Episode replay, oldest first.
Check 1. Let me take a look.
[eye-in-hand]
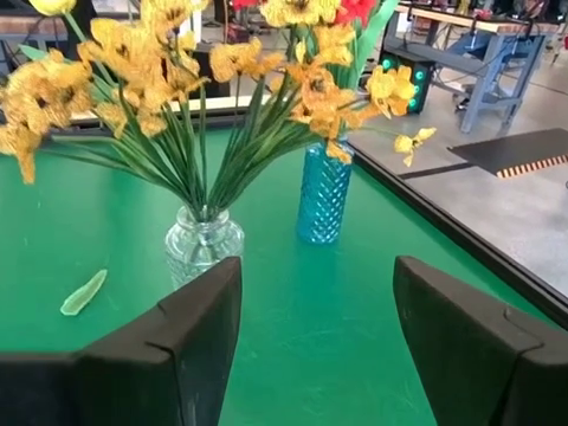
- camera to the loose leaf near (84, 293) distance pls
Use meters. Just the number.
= 0.39
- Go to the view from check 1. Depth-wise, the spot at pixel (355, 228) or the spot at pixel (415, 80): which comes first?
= spot at pixel (355, 228)
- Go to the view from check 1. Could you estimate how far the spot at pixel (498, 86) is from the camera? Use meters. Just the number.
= 3.56
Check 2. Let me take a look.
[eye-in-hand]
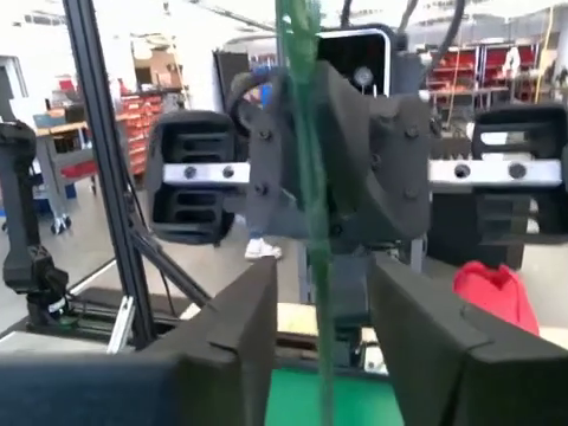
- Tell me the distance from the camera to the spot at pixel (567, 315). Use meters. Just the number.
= 2.16
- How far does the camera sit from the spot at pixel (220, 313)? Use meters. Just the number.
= 0.07
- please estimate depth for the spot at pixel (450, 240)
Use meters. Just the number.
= 2.66
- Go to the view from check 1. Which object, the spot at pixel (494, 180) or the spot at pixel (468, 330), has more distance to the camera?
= spot at pixel (494, 180)
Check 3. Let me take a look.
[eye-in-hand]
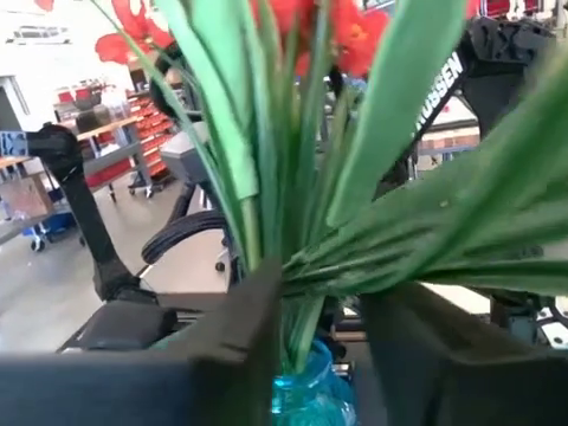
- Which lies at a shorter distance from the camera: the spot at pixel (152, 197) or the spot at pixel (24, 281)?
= spot at pixel (24, 281)
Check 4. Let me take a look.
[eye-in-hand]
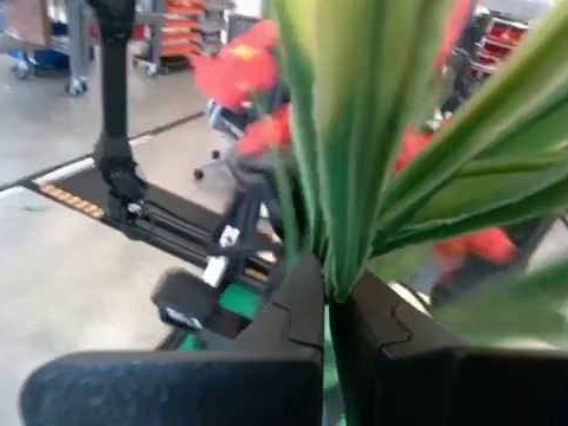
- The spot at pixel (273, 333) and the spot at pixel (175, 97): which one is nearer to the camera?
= spot at pixel (273, 333)
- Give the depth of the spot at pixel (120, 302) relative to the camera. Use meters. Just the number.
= 1.67
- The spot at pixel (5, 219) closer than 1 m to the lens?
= No
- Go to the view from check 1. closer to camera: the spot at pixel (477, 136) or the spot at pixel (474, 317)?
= spot at pixel (474, 317)
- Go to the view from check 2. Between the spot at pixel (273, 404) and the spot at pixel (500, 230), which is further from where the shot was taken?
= spot at pixel (273, 404)
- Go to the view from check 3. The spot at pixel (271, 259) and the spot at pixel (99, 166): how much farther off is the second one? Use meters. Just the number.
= 4.06
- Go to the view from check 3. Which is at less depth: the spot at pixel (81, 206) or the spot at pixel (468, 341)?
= spot at pixel (468, 341)
